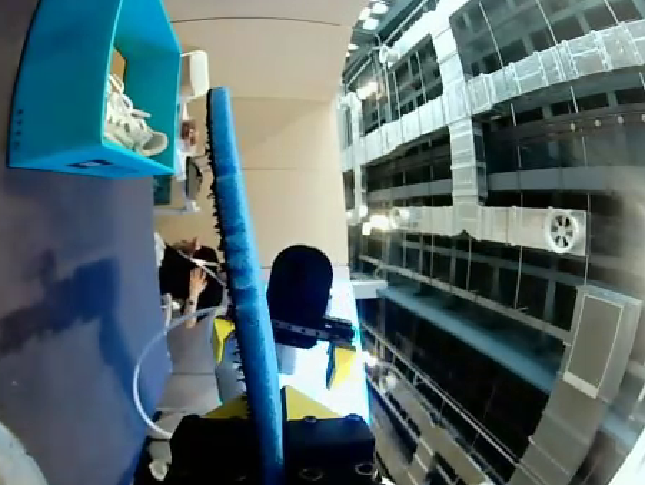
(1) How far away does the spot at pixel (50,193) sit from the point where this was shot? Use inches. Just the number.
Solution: 11.6
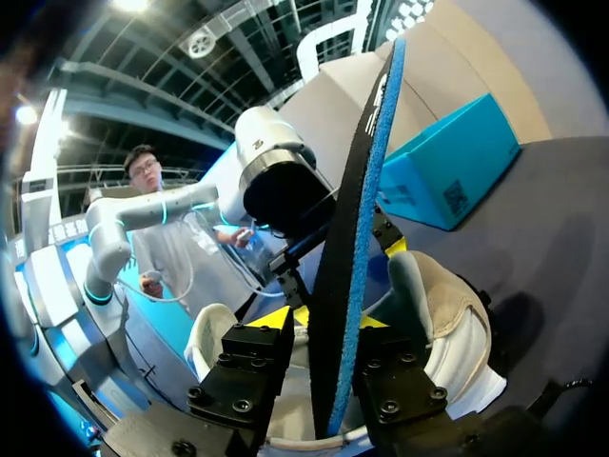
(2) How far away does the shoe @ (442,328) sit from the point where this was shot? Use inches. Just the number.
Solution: 3.0
